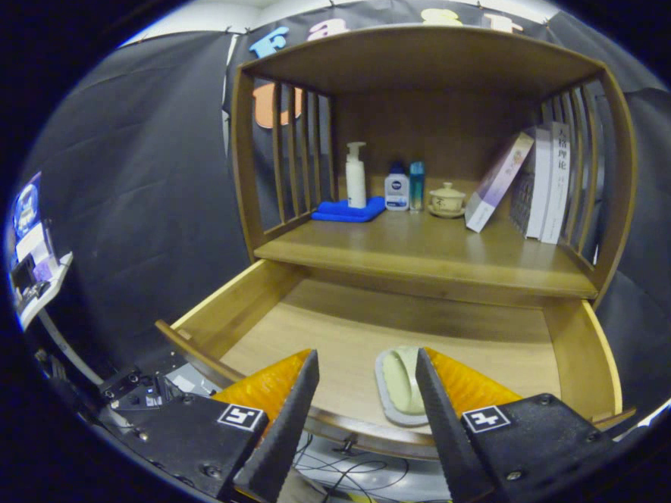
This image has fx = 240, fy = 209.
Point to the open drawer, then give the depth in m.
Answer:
column 258, row 298, 0.382 m
